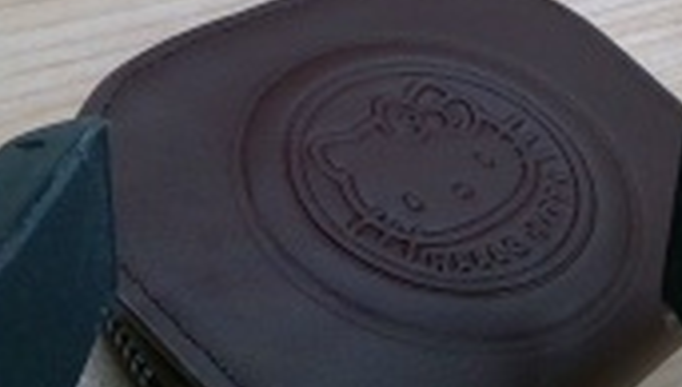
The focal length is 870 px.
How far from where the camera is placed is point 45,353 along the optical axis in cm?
7.9

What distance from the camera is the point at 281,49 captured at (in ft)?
0.49

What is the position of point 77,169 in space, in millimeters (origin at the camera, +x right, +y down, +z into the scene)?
(-26, -2, 85)

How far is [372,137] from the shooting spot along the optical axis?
0.458 feet

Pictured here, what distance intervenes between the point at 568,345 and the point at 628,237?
0.02m

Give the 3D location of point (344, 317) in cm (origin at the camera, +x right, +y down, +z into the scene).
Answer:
(0.0, 1.6, 11.8)

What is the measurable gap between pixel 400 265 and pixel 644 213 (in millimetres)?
45

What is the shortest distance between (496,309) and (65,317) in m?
0.06

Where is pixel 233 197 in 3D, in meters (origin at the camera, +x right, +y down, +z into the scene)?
(-0.016, 0.000, 0.127)

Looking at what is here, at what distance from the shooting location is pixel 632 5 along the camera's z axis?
0.22 m

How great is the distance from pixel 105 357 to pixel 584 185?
0.266ft

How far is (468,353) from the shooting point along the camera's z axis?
0.12 meters

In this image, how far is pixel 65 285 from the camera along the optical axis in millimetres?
83

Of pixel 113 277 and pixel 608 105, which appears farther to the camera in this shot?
pixel 608 105

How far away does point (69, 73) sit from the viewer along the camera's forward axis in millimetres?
171

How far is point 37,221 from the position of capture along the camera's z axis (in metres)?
0.07

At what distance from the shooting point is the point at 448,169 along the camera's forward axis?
0.452ft

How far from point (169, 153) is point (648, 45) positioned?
137 millimetres

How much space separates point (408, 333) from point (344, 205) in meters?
0.02
